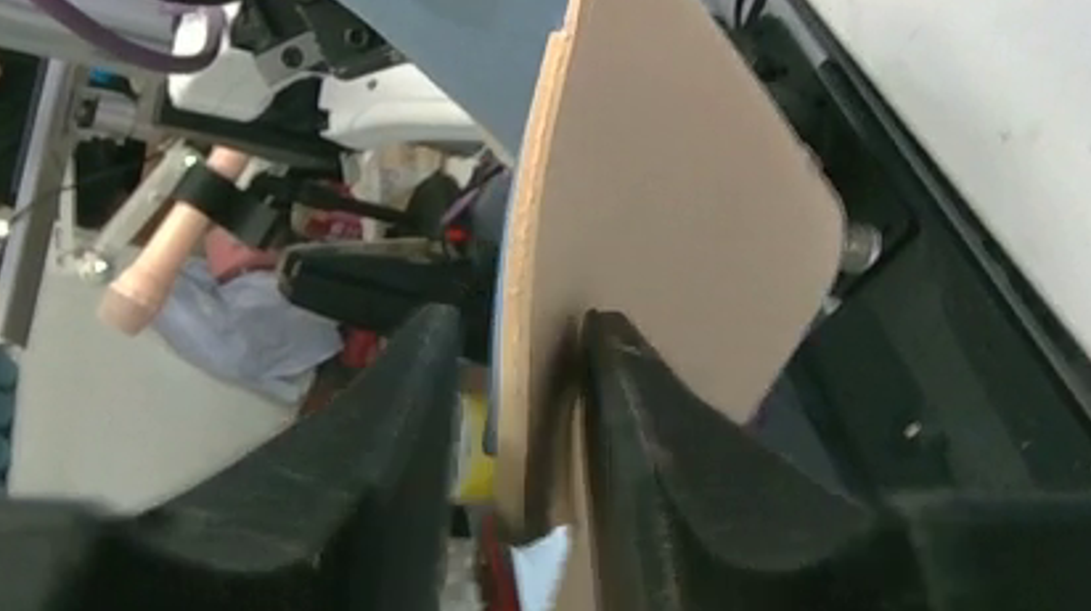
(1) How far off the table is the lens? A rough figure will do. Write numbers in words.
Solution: nineteen inches
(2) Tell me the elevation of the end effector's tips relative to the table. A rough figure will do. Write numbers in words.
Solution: fifteen inches
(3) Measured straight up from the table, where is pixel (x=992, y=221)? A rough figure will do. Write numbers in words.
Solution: zero inches
